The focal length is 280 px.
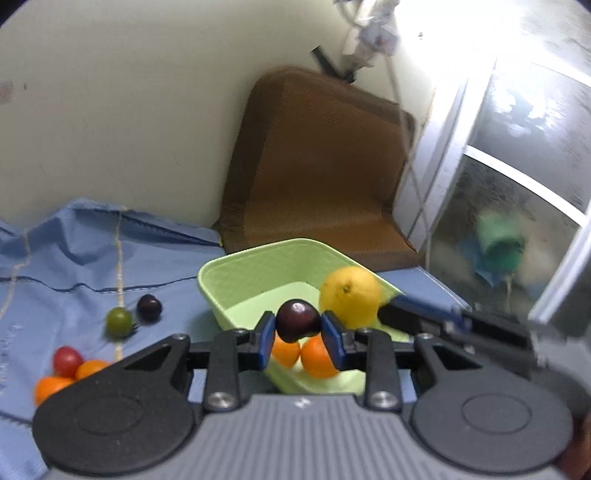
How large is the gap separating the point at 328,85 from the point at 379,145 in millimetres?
158

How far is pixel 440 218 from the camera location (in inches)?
22.32

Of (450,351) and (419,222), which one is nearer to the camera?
(450,351)

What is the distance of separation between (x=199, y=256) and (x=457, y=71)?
0.617 m

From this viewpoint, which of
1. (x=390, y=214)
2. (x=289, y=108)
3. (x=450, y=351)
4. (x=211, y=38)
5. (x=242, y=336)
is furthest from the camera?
(x=390, y=214)

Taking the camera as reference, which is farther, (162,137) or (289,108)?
(289,108)

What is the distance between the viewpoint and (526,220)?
40.1 centimetres

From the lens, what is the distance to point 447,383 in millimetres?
64

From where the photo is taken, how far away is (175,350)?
0.084 meters

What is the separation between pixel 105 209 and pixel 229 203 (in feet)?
0.586

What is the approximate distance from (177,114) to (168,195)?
0.363ft

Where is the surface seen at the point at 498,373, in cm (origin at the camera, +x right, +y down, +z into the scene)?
(5.9, 3.6, 6.1)

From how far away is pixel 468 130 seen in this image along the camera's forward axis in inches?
18.36

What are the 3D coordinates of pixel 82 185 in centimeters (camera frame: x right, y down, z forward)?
(-28.1, -8.7, 25.9)

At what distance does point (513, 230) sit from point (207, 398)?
583 mm

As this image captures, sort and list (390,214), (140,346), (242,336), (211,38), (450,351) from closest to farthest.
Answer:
(450,351) → (242,336) → (140,346) → (211,38) → (390,214)

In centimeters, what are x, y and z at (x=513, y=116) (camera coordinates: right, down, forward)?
(42.6, -27.6, 37.8)

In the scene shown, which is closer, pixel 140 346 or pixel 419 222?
pixel 140 346

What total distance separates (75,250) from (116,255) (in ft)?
0.196

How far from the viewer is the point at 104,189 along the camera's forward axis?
11.09 inches

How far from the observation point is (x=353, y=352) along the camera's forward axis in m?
0.101

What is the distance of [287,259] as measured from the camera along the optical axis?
1.036 feet

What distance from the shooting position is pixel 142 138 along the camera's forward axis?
10.86 inches
